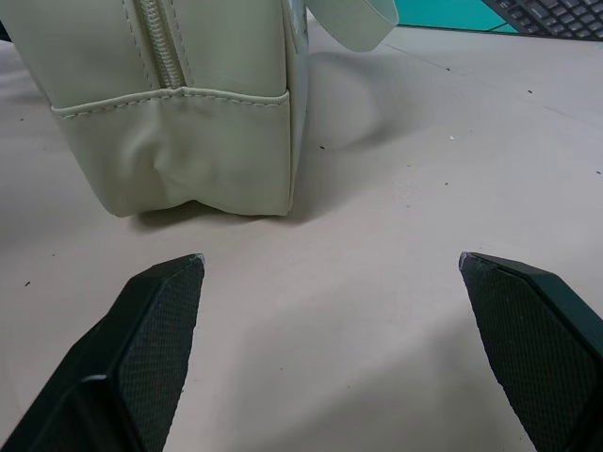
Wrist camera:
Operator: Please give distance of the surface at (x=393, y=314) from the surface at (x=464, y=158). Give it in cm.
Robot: Close to 12.7 cm.
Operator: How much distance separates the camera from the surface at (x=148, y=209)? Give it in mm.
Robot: Close to 185 mm.
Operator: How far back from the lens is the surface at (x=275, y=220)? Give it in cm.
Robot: 19.6 cm, roughly.
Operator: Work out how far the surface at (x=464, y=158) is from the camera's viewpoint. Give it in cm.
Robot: 23.1 cm, roughly.
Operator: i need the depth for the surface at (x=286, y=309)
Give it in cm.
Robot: It's roughly 15.8 cm from the lens.
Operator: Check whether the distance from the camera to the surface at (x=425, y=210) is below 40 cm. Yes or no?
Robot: Yes
